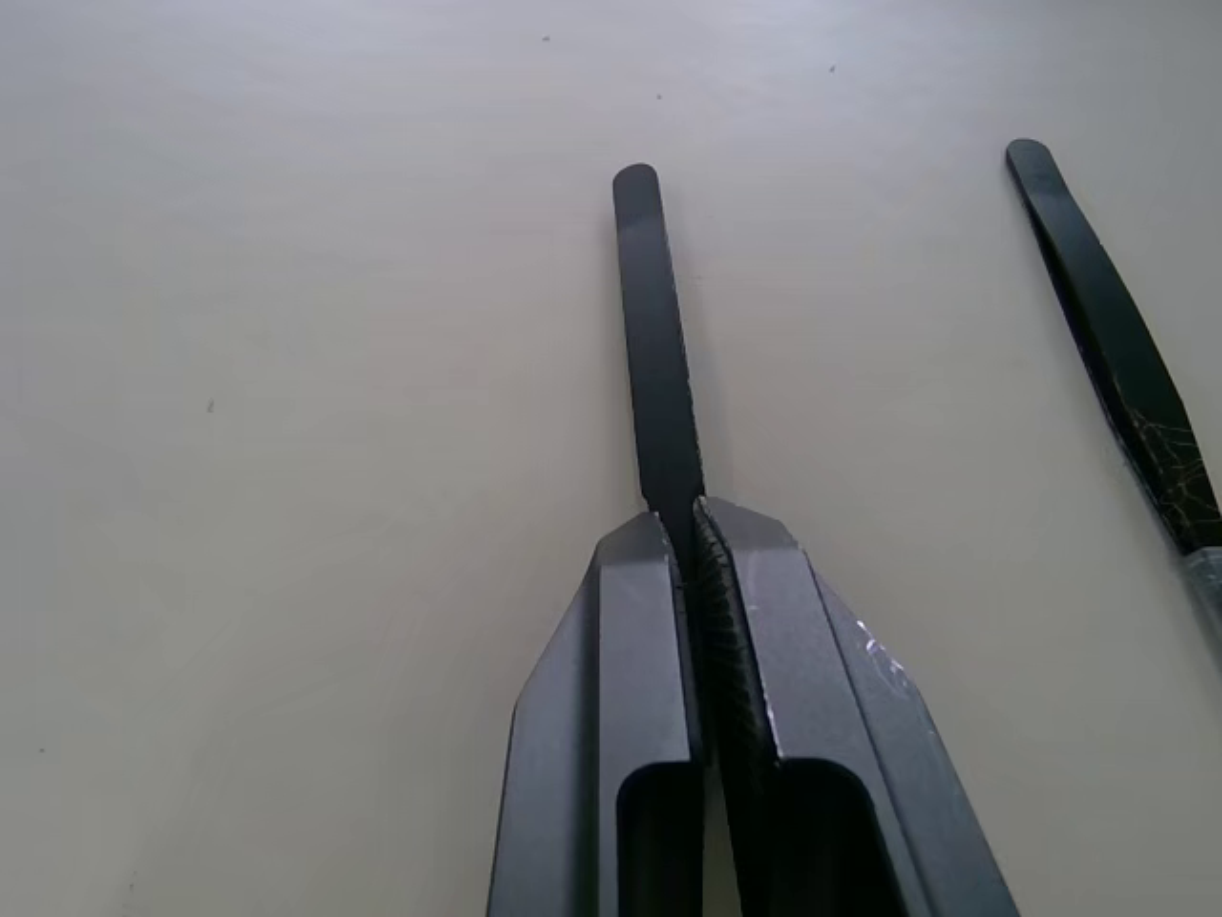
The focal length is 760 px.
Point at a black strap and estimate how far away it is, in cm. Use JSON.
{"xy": [1135, 386], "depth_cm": 11.5}
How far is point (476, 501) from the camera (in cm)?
10.8
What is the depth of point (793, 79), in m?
0.16
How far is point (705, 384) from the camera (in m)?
0.12
